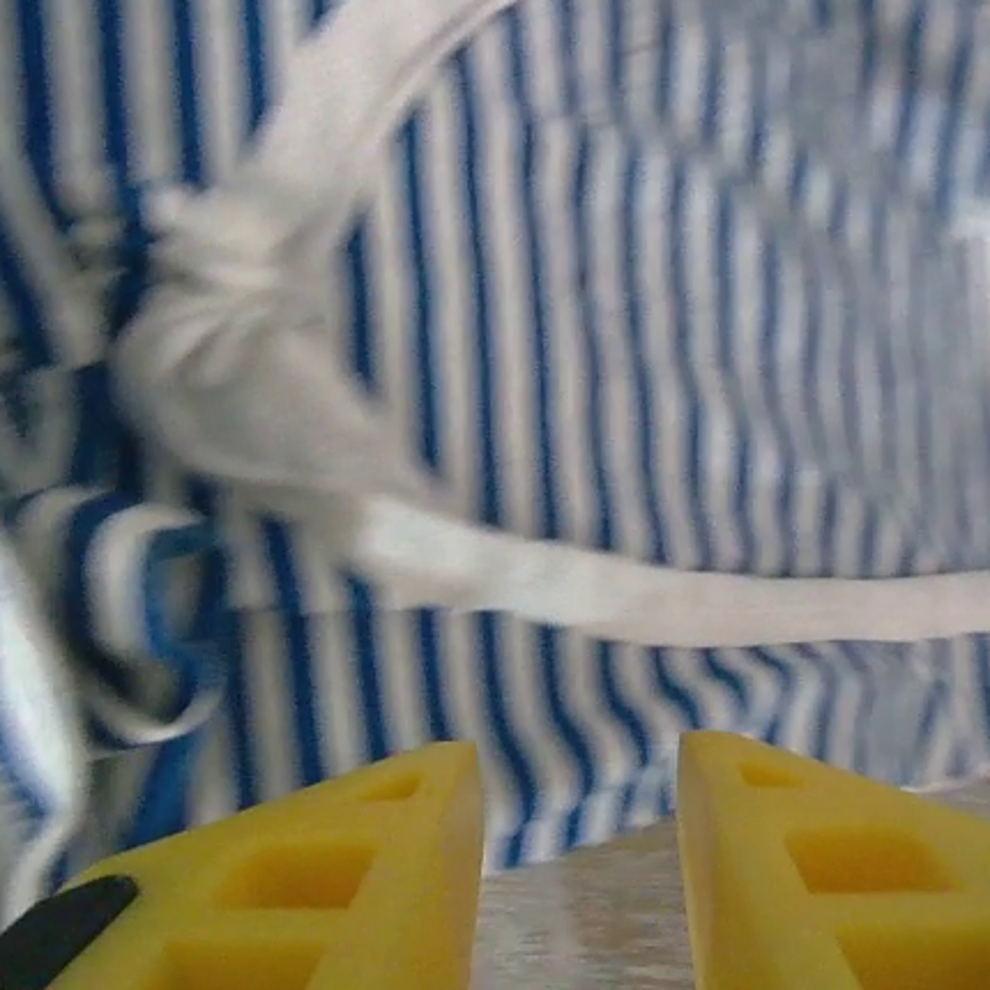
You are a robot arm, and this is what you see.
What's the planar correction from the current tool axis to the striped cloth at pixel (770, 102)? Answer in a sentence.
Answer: Shift it 1.5 inches to the right and 2.2 inches up.
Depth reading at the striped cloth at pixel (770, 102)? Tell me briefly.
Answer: Depth: 6.8 inches.
